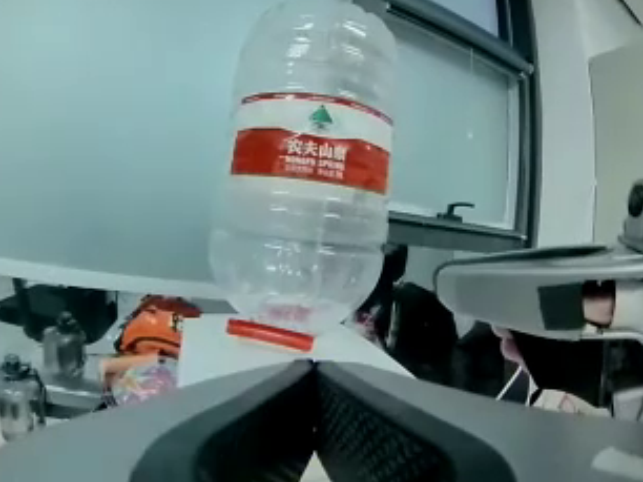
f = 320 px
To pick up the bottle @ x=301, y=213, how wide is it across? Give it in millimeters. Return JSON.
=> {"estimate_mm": 180}
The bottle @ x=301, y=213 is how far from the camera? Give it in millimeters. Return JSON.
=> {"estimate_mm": 335}
